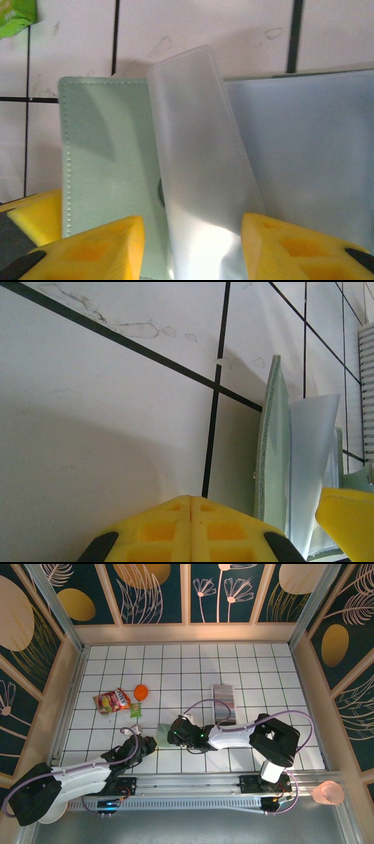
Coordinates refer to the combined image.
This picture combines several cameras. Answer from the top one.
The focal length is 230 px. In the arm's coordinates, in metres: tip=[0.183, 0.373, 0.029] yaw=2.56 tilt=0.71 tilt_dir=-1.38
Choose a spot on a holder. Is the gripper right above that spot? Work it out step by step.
Holder: at (105, 151)
Where the gripper would land: (193, 226)
Gap right in the image ~ -0.046 m
Gap up in the image ~ 0.031 m
Image right, in the arm's axes = (cos(yaw), sin(yaw)) = (cos(2.56), sin(2.56)) = (-0.836, 0.549)
Image up, in the arm's axes = (-sin(yaw), cos(yaw)) = (-0.549, -0.836)
Move = gap right * image right + gap up * image up = -0.046 * (-0.836, 0.549) + 0.031 * (-0.549, -0.836) = (0.021, -0.051) m
New position = tip + move = (0.183, 0.373) + (0.021, -0.051) = (0.204, 0.322) m
Length of the move = sqrt(0.021**2 + (-0.051)**2) = 0.055 m
Lined up (within 0.02 m)? 0.055 >= 0.02, so no
